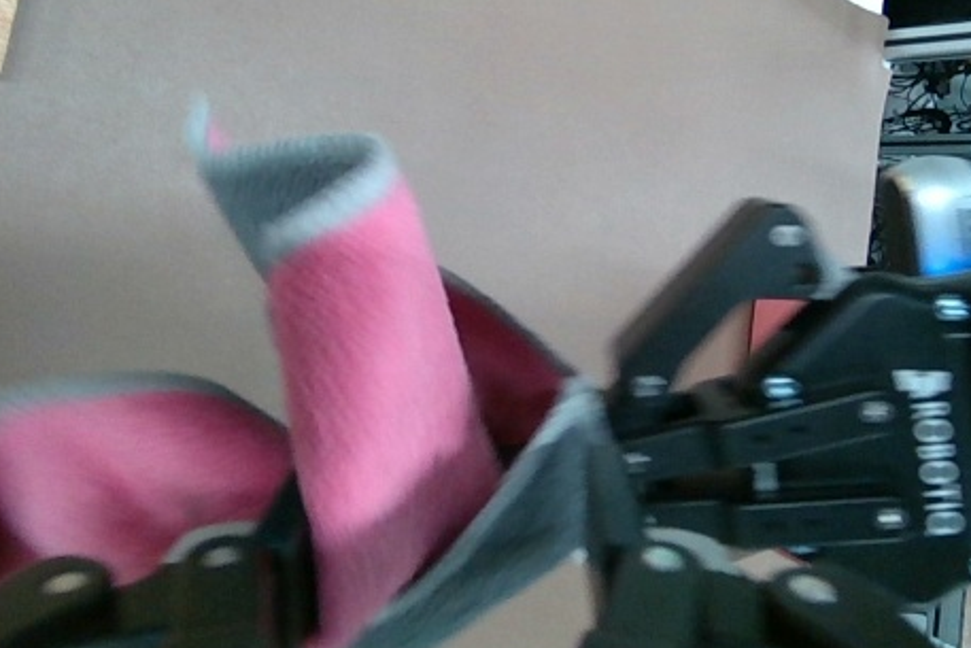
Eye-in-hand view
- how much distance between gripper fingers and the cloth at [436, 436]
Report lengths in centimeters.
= 3
